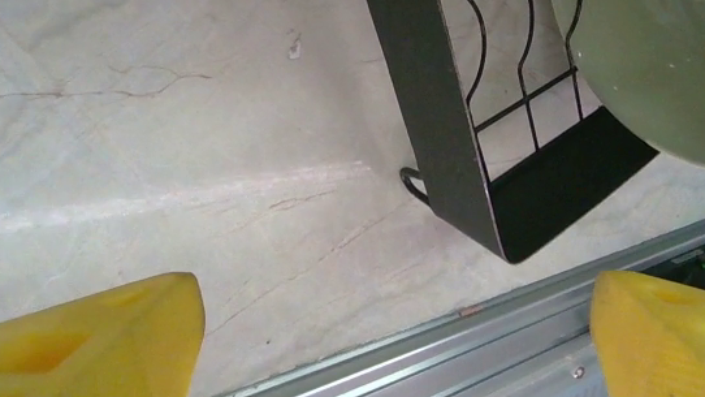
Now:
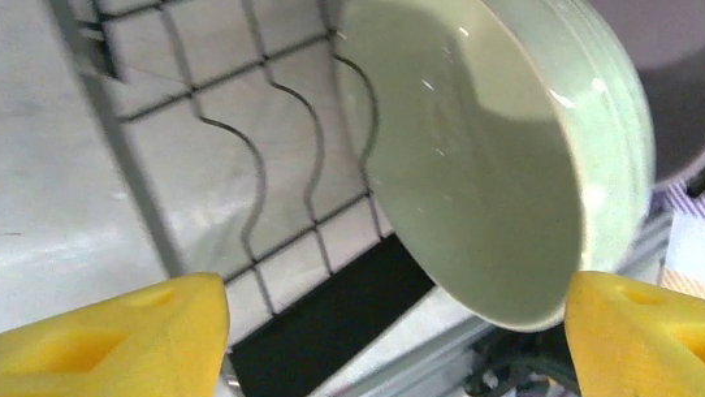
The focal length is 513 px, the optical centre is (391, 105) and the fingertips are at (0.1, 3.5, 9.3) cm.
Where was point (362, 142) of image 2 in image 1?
[567, 18]
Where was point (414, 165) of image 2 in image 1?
[626, 39]
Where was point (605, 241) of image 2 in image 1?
out of view
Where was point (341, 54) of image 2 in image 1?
out of view
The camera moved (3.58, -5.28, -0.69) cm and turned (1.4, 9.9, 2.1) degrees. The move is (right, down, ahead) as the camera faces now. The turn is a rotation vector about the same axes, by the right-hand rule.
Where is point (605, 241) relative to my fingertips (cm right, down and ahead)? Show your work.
In image 1: out of view, so can't triangulate
Depth by eye ≈ 15.9 cm
Right of the camera = (x - centre x) * depth / focal length = (605 - 391) * 15.9 / 513 = 6.6 cm
Down from the camera = (y - centre y) * depth / focal length = (241 - 105) * 15.9 / 513 = 4.2 cm
From the fingertips = (right, down, depth) - fingertips = (6.6, 4.2, 15.9) - (0.1, 3.5, 9.3) = (6.5, 0.7, 6.6) cm
Between the fingers? no
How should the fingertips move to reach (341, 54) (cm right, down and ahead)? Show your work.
In image 1: out of view, so can't triangulate
Depth by eye ≈ 26.5 cm
Right of the camera = (x - centre x) * depth / focal length = (341 - 391) * 26.5 / 513 = -2.6 cm
Down from the camera = (y - centre y) * depth / focal length = (54 - 105) * 26.5 / 513 = -2.6 cm
From the fingertips = (right, down, depth) - fingertips = (-2.6, -2.6, 26.5) - (0.1, 3.5, 9.3) = (-2.7, -6.1, 17.2) cm
Between the fingers? no
